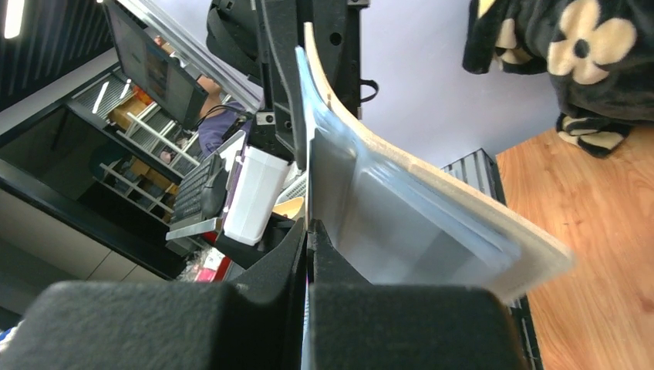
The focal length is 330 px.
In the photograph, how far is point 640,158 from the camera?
447 mm

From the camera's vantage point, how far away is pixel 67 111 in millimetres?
3923

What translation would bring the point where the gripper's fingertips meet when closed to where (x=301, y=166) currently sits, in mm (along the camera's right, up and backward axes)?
(-6, 28, -27)

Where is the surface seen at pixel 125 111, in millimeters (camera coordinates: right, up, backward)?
(-2350, 848, -3898)

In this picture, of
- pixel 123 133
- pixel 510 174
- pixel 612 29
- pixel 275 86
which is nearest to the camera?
pixel 275 86

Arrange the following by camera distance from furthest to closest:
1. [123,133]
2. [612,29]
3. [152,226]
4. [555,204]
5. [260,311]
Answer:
[152,226]
[123,133]
[555,204]
[612,29]
[260,311]

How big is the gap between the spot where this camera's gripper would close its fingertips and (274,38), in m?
0.119

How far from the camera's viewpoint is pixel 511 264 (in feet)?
0.331

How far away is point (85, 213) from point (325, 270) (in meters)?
4.255

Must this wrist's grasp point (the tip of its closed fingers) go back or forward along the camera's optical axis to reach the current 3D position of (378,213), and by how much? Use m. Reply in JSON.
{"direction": "back", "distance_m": 0.020}

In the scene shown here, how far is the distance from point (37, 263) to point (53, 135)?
1505 millimetres

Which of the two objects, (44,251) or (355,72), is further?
(44,251)

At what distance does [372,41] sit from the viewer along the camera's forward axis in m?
0.600

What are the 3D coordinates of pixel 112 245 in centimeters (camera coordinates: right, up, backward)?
(-224.6, -66.6, -350.5)

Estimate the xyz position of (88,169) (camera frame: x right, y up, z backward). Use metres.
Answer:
(-3.023, 0.178, -4.220)

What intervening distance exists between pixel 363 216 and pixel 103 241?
411.0cm

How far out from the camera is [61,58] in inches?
139.26

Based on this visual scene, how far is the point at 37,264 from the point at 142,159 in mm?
1569

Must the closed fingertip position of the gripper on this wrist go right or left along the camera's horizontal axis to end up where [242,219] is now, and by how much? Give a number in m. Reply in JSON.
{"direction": "left", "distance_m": 0.104}

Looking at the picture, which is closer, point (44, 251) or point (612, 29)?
point (612, 29)

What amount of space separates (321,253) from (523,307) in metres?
0.460

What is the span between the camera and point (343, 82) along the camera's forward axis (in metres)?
0.230

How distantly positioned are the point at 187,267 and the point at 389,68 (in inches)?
149.18

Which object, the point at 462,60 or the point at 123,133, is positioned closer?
the point at 462,60

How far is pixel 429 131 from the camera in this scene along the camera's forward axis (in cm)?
70.2

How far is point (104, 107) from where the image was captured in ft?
13.312

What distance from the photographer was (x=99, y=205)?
4.145m
